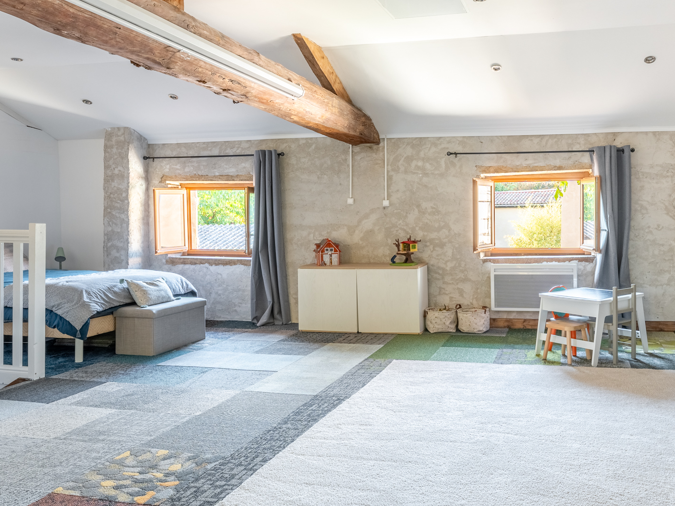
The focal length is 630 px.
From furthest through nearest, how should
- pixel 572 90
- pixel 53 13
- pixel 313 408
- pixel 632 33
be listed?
pixel 572 90 > pixel 632 33 > pixel 313 408 > pixel 53 13

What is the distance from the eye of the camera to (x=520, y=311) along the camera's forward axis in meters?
6.54

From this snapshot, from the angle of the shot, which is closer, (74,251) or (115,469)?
(115,469)

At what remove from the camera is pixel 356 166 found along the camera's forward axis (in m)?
7.07

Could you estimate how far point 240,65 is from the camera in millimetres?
4036

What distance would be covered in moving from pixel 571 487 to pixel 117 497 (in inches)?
75.2

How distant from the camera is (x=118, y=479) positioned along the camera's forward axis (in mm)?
3004

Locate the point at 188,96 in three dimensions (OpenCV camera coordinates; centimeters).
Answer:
(-150, -161, 672)

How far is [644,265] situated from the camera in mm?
6140

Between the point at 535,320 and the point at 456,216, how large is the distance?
54.8 inches

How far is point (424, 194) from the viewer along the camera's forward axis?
6.84 m

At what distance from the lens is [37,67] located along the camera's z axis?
6527 mm

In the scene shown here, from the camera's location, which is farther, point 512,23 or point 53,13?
point 512,23

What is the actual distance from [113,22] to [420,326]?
13.6 feet

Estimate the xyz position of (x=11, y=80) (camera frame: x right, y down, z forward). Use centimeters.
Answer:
(-326, -176, 688)

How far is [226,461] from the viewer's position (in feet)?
10.3

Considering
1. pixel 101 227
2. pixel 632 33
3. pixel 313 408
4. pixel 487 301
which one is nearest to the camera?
pixel 313 408

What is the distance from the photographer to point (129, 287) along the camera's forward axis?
585 centimetres

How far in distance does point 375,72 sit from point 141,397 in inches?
130

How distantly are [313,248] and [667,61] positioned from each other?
4.11 m

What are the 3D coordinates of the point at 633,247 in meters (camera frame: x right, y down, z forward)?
(3.05, -0.06, 6.17)

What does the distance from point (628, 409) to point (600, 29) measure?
287cm

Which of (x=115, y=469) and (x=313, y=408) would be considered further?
(x=313, y=408)
